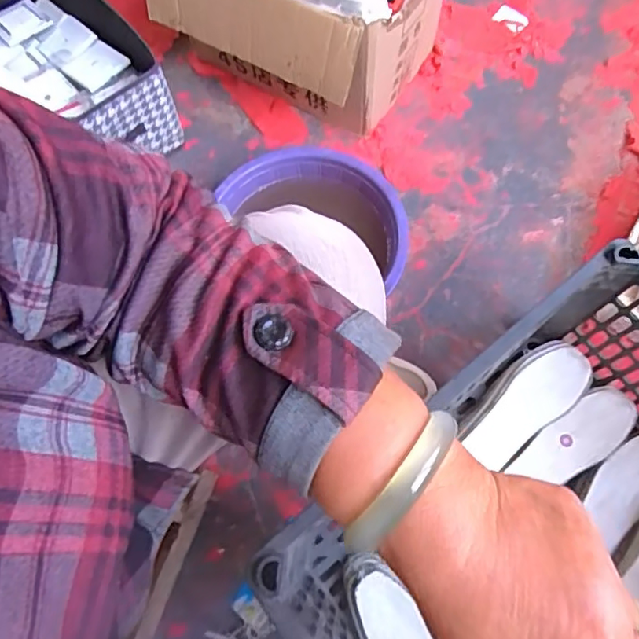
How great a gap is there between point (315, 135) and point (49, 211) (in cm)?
79.3

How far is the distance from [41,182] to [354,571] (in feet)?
1.985

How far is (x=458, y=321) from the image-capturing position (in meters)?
0.828

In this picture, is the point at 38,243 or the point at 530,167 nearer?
the point at 38,243

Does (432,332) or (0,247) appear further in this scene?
(432,332)

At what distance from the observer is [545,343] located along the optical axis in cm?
77.7

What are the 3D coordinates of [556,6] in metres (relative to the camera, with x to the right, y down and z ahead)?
(0.480, -0.633, 1.031)

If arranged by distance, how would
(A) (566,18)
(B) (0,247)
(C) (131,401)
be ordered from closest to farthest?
(B) (0,247), (C) (131,401), (A) (566,18)

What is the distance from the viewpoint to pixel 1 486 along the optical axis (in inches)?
8.51

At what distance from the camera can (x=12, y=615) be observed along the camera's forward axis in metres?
0.219

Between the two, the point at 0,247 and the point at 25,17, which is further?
the point at 25,17

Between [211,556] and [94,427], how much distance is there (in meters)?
0.536

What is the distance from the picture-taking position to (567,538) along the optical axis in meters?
0.235

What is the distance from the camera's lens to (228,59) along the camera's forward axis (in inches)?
37.85

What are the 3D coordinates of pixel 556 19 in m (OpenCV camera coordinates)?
(0.475, -0.601, 1.022)

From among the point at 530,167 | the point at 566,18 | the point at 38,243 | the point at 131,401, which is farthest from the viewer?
the point at 566,18

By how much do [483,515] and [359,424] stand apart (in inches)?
2.48

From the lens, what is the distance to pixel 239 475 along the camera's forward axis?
78.6 centimetres

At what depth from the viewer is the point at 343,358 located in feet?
0.836

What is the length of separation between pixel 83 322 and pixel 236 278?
7.6 centimetres

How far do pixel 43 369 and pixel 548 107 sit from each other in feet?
3.250

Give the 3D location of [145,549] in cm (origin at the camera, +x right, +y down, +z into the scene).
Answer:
(-12.0, 15.5, 40.8)

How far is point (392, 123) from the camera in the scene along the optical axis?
3.096 ft
